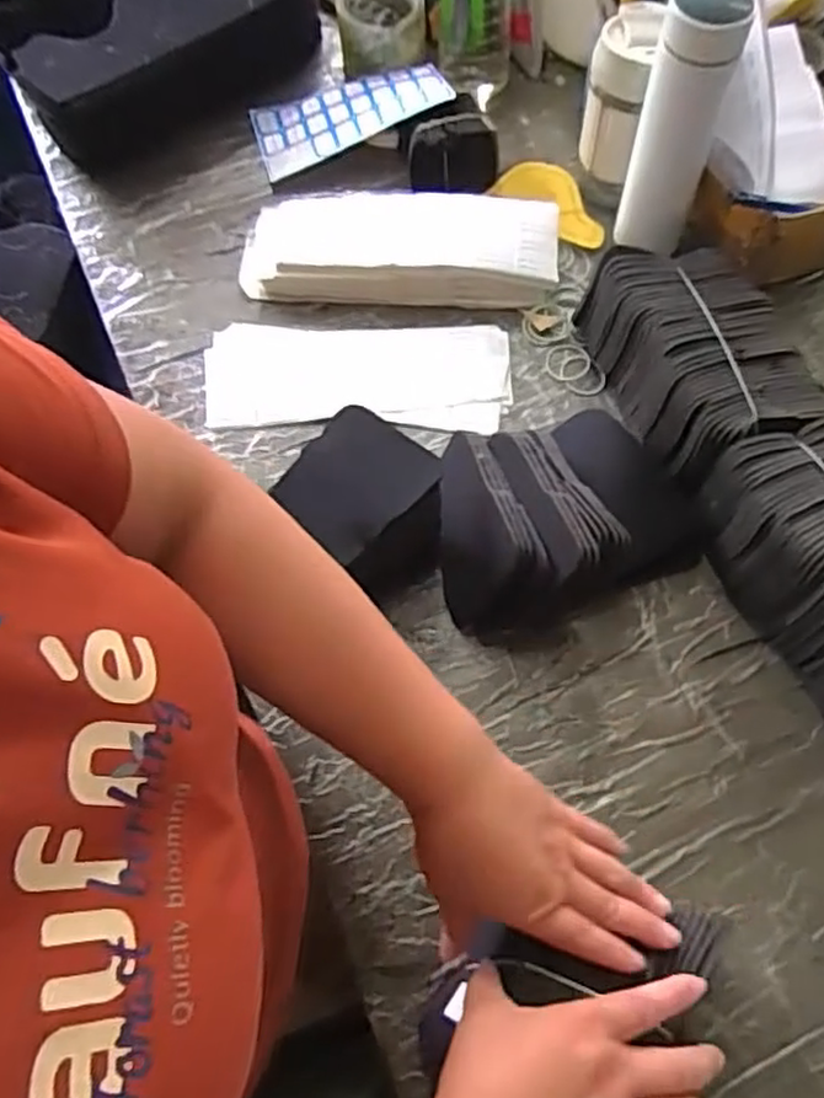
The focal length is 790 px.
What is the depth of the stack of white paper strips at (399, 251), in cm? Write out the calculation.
Opposite edges: (245, 244), (557, 255)
Physical span ≈ 29.5 cm
Span in pixels = √((557 − 245)² + (255 − 244)²) = 312 px
Depth = focal length × physical span ÷ span in pixels = 790 × 29.5 ÷ 312 = 74.7 cm
